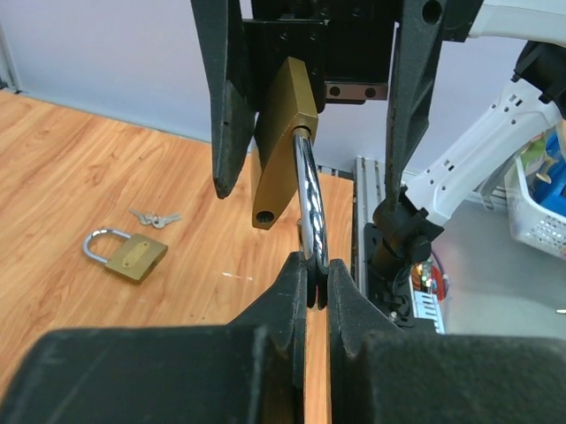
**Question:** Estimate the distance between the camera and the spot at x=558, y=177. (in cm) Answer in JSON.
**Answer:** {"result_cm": 68.6}

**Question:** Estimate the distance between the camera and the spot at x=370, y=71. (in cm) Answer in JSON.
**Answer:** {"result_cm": 19.8}

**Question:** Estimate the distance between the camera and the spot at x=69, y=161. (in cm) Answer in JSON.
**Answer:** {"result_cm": 64.9}

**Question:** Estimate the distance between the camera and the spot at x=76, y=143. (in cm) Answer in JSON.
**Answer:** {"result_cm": 68.3}

